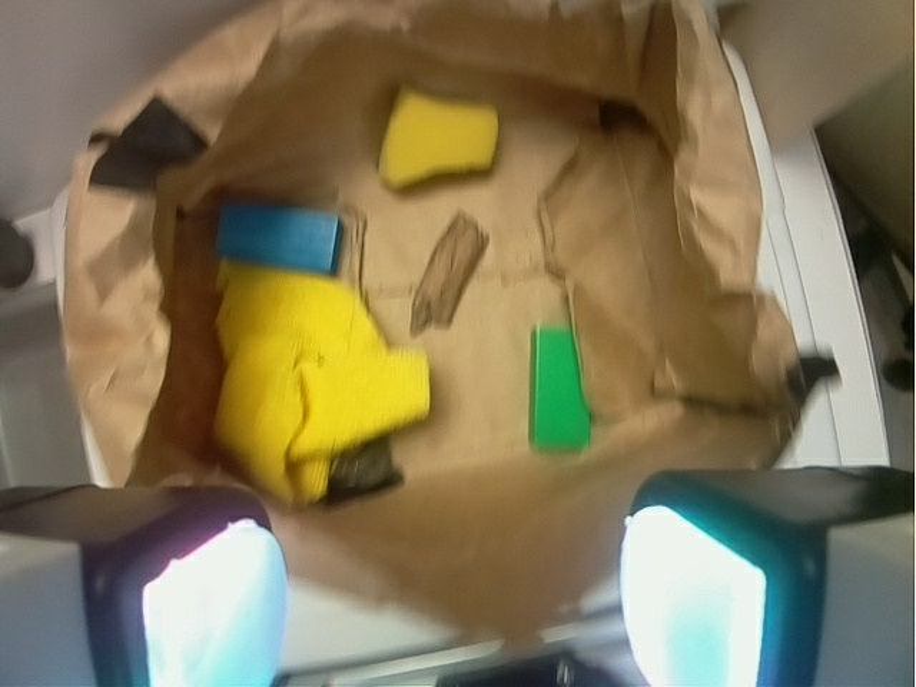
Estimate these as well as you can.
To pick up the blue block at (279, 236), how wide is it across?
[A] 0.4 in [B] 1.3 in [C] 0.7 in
[B]
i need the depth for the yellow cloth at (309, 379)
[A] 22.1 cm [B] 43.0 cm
[A]
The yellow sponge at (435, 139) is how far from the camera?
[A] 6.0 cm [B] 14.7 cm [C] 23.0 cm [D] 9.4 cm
[C]
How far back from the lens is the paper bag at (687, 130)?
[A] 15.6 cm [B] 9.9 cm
[A]
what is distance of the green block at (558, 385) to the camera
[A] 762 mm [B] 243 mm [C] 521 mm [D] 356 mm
[B]
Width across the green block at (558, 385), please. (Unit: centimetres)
2.6 cm
